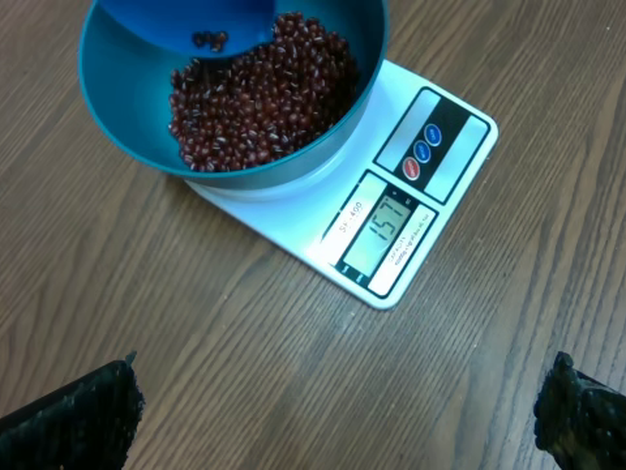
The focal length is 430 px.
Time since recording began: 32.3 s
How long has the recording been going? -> The recording has been going for 32.3 seconds.
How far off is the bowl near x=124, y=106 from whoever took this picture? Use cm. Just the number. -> 25.4
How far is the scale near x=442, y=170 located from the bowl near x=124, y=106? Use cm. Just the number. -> 19.9
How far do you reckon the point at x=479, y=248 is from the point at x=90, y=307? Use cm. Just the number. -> 27.4
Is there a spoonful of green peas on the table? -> No, there isn't.
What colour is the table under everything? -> The table is brown.
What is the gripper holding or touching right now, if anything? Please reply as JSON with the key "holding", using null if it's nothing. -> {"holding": null}
